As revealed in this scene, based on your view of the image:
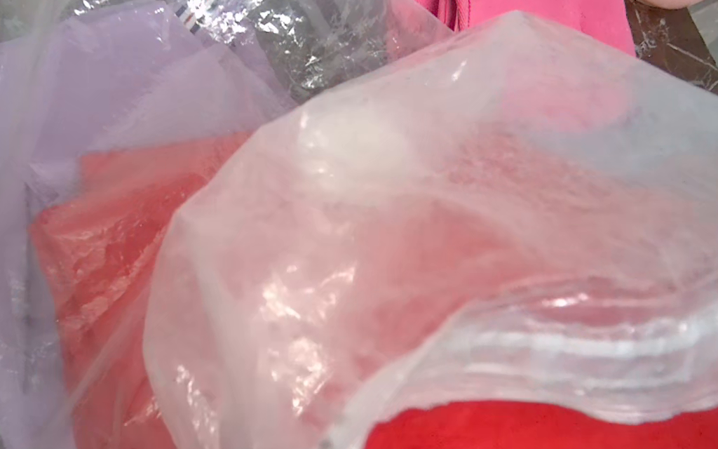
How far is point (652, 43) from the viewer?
0.67 metres

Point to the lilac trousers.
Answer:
(8, 163)

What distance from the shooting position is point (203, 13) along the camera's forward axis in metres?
0.32

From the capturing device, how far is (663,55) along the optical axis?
66.9 centimetres

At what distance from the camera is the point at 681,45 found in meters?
0.70

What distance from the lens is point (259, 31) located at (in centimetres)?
34.1
